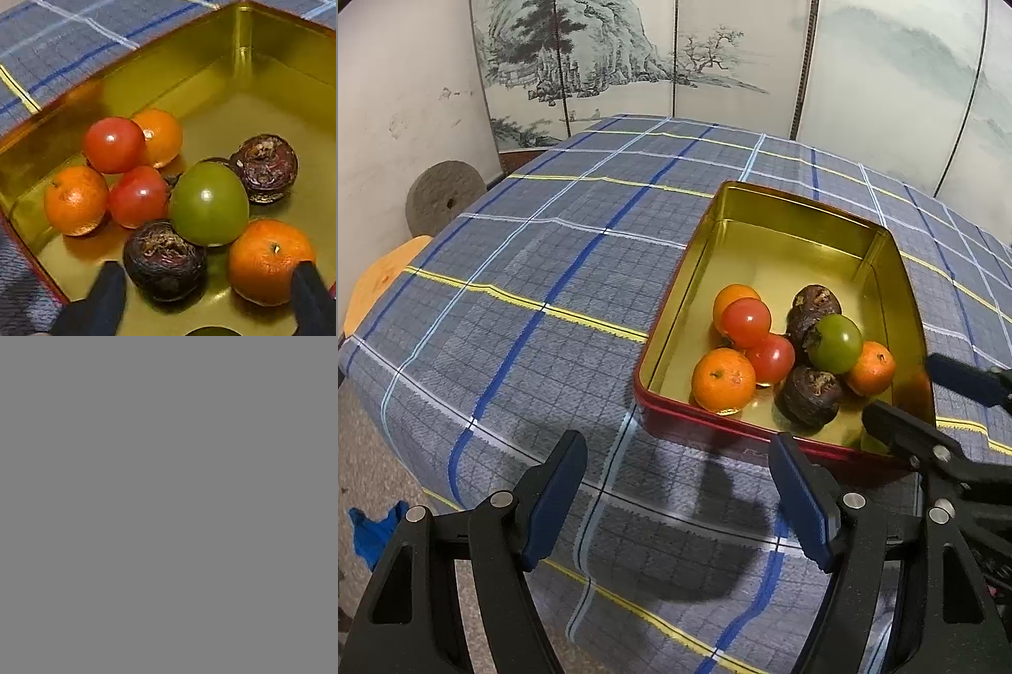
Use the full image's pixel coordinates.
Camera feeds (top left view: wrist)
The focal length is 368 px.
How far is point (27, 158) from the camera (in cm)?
20.1
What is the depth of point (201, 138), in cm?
24.1
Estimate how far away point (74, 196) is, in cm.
17.5
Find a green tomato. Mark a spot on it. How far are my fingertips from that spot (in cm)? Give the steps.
Where the fingertips would meet: pixel (208, 275), depth ~ 12.9 cm
Green tomato: pixel (210, 204), depth ~ 14.8 cm
Forward = object depth - fingertip depth = 14.8 - 12.9 = 1.9 cm
Right of the fingertips ~ 0.1 cm
Down from the fingertips ~ -2.4 cm
Total distance = sqrt(forward**2 + right**2 + down**2) = sqrt(1.9**2 + 0.1**2 + (-2.4)**2) = 3.1 cm
